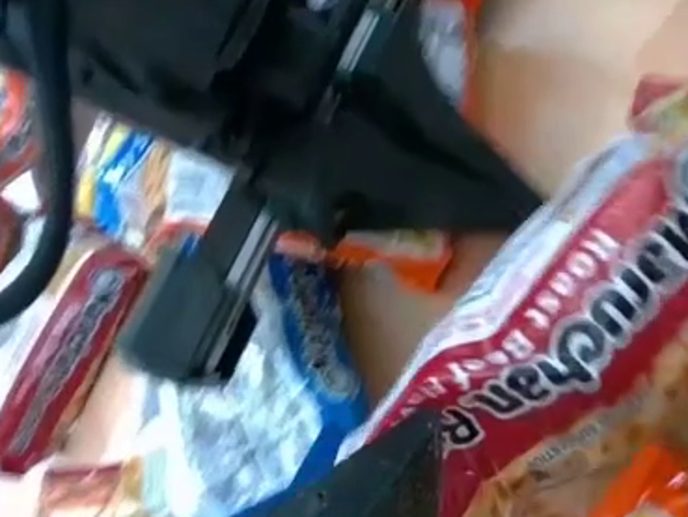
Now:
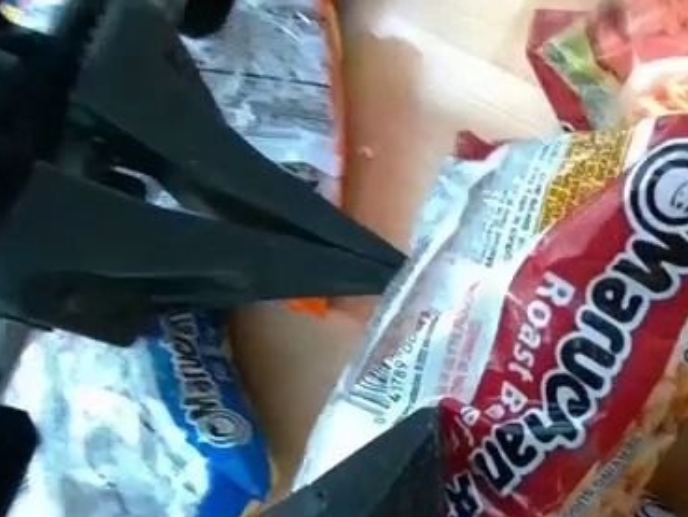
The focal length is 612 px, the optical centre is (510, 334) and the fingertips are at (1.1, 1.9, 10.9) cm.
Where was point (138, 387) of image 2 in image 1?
[268, 336]
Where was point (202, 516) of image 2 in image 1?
[311, 452]
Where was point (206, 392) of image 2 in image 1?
[325, 346]
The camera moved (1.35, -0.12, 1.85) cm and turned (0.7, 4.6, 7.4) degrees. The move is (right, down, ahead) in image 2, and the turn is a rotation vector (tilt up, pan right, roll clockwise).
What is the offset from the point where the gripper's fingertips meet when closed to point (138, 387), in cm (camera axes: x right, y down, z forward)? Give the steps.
In image 1: (268, 336)
Lens distortion: small
Corrected for the turn = (268, 336) rotated by (-0.7, -4.6, -7.4) degrees = (212, 379)
Shift in x = 212 - 138 = 74 px
Pixels from centre = 212 - 510 = -298 px
Depth = (focal length * move right - pixels from centre * move ahead) / shift = (612 * 1.35 - (-298) * 1.85) / 74 = (826.2 - (-551.3)) / 74 = 1377.5 / 74 = 18.6 cm
Right of the camera = (x - centre x) * depth / focal length = (138 - 510) * 18.6 / 612 = -11.3 cm
Down from the camera = (y - centre y) * depth / focal length = (387 - 334) * 18.6 / 612 = 1.6 cm
Offset = (right, down, depth) - fingertips = (-11.3, 1.6, 18.6) - (1.1, 1.9, 10.9) = (-12.4, -0.3, 7.7) cm
Between the fingers? no
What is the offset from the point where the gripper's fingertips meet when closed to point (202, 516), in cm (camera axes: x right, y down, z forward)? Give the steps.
In image 1: (311, 452)
Lens distortion: small
Corrected for the turn = (311, 452) rotated by (-0.7, -4.6, -7.4) degrees = (273, 492)
Shift in x = 273 - 202 = 71 px
Pixels from centre = 273 - 510 = -237 px
Depth = (focal length * move right - pixels from centre * move ahead) / shift = (612 * 1.35 - (-237) * 1.85) / 71 = (826.2 - (-438.45)) / 71 = 1264.65 / 71 = 17.8 cm
Right of the camera = (x - centre x) * depth / focal length = (202 - 510) * 17.8 / 612 = -9.0 cm
Down from the camera = (y - centre y) * depth / focal length = (516 - 334) * 17.8 / 612 = 5.3 cm
Offset = (right, down, depth) - fingertips = (-9.0, 5.3, 17.8) - (1.1, 1.9, 10.9) = (-10.1, 3.4, 6.9) cm
Between the fingers? no
